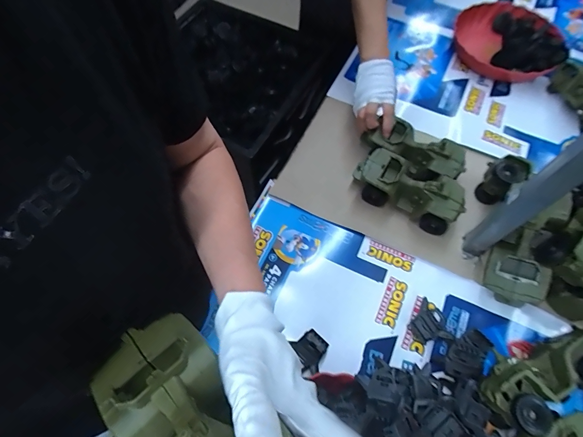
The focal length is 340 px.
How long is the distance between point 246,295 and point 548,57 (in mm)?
857

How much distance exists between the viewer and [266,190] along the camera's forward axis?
0.630 m

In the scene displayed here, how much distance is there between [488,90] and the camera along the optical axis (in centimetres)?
75.8

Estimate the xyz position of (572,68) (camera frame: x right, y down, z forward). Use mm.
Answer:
(585, -311, 708)

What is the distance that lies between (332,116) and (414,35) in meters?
0.335

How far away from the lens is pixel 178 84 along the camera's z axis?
27.5 cm

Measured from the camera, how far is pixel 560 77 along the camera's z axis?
728 millimetres

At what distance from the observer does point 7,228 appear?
0.160m

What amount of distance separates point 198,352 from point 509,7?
38.79 inches

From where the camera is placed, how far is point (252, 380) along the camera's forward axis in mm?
198

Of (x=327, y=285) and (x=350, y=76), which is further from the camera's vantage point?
(x=350, y=76)

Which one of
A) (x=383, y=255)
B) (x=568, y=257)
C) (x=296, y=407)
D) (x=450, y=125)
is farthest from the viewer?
(x=450, y=125)

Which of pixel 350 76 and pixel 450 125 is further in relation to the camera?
pixel 350 76

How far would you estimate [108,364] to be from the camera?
258 millimetres

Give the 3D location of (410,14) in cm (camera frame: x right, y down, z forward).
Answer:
(30.9, -52.8, 88.3)

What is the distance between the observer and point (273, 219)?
61.2 centimetres

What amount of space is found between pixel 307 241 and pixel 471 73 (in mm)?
561

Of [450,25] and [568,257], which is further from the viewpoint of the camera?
[450,25]

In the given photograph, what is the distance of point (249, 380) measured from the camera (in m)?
0.198

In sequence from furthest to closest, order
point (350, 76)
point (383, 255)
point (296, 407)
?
point (350, 76), point (383, 255), point (296, 407)

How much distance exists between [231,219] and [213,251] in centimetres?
3.7

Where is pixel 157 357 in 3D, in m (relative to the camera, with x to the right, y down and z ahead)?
(-0.102, 0.107, 0.260)

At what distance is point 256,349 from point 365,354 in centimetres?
34.1
